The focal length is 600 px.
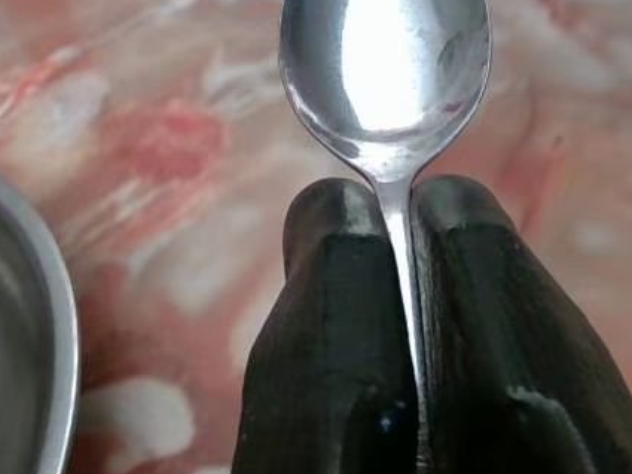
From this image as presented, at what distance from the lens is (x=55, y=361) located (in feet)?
0.44

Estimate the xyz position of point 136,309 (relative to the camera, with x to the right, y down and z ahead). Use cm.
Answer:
(-5.3, 2.1, 17.6)

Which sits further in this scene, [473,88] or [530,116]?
[530,116]

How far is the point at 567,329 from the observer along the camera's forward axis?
0.07m

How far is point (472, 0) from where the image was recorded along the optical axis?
117 mm

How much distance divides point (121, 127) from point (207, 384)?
0.11 metres

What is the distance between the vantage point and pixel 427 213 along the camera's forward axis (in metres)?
0.09

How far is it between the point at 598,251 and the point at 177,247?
128mm

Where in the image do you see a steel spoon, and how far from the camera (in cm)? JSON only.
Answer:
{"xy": [388, 17], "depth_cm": 11.7}

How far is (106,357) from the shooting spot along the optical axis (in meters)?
0.17

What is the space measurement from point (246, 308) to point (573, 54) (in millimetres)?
167

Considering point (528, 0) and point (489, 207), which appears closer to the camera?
point (489, 207)

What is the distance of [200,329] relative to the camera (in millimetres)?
171

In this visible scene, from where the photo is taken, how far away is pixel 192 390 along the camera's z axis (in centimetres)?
16.1

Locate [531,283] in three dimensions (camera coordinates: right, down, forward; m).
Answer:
(0.024, 0.005, 0.069)

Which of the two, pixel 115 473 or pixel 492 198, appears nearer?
pixel 492 198

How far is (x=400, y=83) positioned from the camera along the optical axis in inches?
4.60

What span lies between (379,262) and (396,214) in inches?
1.28
